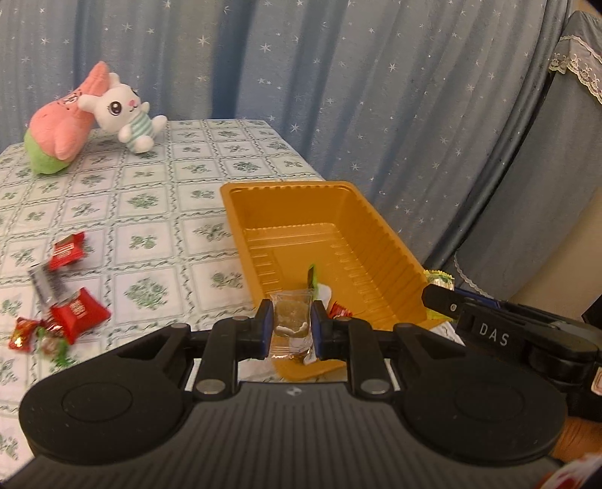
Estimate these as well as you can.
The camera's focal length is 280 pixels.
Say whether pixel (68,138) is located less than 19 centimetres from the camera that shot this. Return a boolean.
false
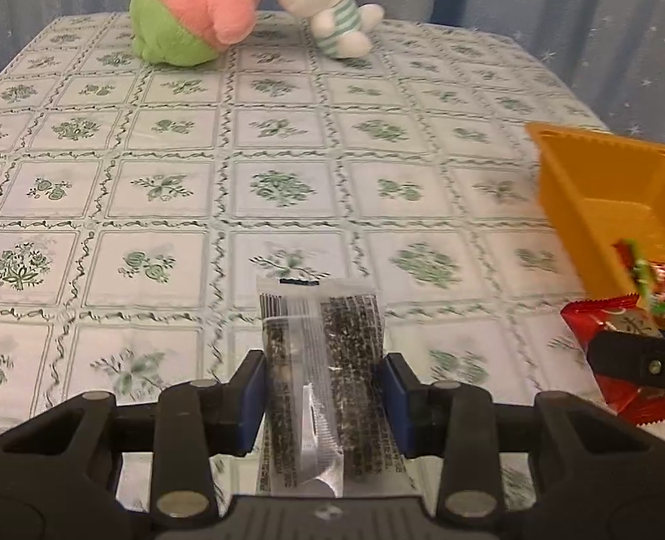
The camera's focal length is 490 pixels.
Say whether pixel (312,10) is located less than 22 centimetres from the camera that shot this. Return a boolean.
false
